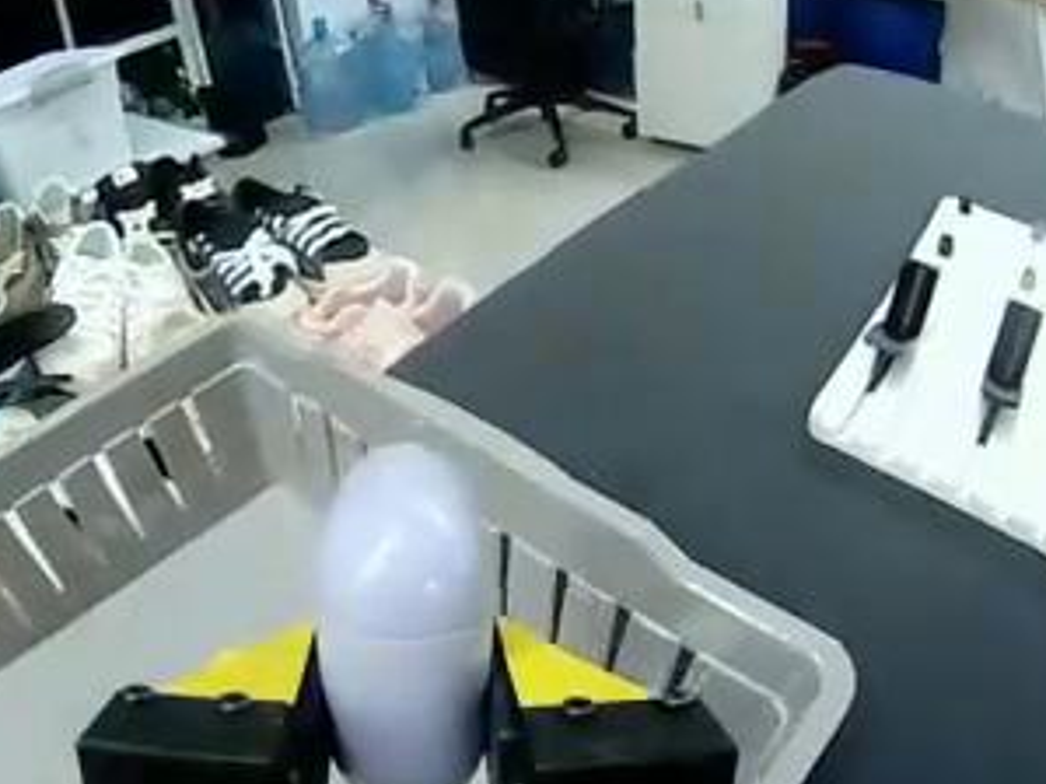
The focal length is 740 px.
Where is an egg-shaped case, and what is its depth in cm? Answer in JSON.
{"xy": [407, 628], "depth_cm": 8.3}
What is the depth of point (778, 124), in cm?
58.9
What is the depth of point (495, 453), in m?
0.195
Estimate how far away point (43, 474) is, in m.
0.239
